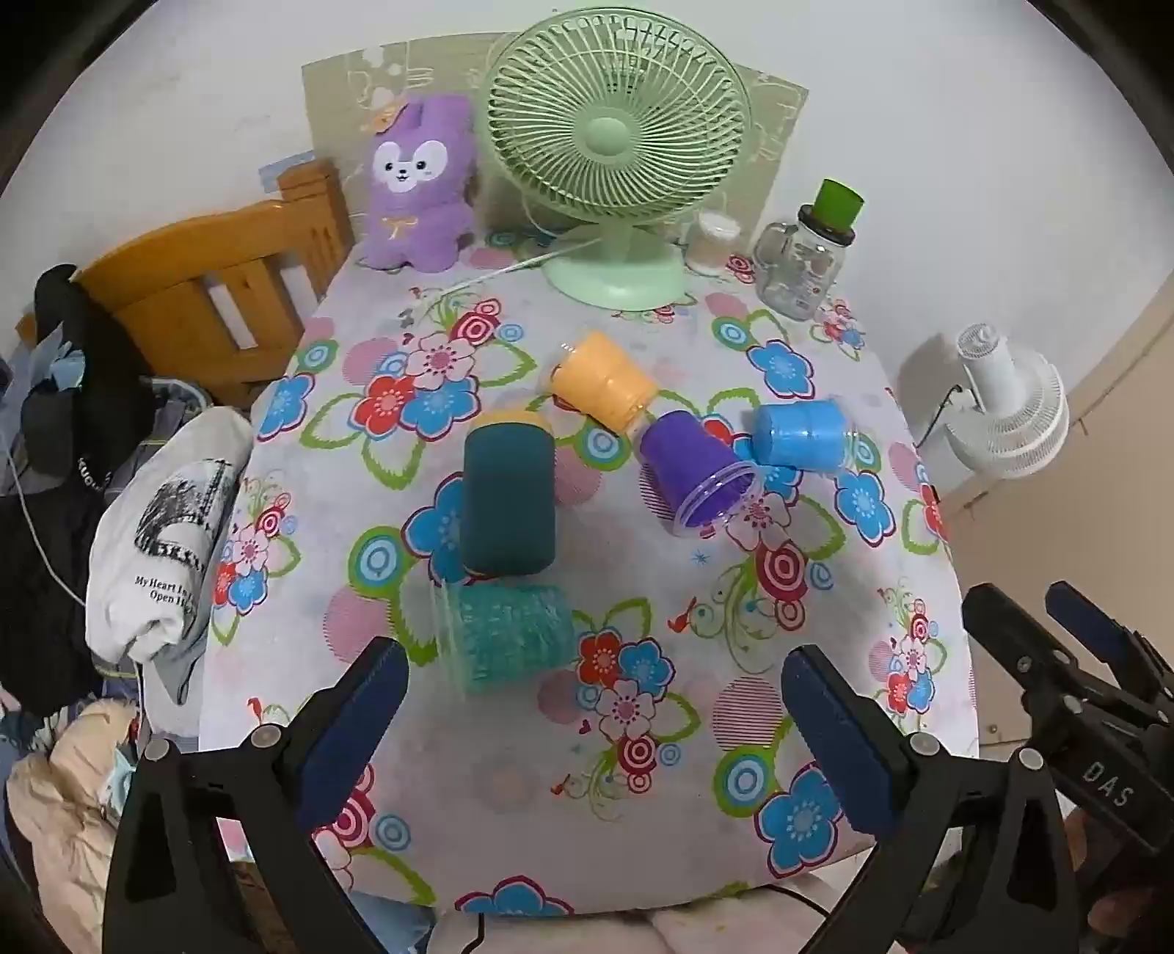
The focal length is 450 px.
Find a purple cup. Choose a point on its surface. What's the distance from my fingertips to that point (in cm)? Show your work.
Where the fingertips would meet: at (590, 628), depth: about 13.1 cm
Purple cup: at (703, 478), depth: about 29.3 cm
Forward = object depth - fingertip depth = 29.3 - 13.1 = 16.2 cm
Right of the fingertips: about 7.5 cm
Down from the fingertips: about -5.6 cm
Total distance = sqrt(forward^2 + right^2 + down^2) = sqrt(16.2^2 + 7.5^2 + (-5.6)^2) = 18.7 cm
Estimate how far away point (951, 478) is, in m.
1.13
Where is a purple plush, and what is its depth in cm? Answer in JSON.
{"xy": [422, 164], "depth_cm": 35.2}
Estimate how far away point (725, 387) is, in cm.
42.6
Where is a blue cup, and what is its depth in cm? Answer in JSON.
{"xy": [805, 435], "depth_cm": 34.4}
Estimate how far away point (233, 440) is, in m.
0.49
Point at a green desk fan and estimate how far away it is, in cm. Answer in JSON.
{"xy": [617, 144], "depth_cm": 25.3}
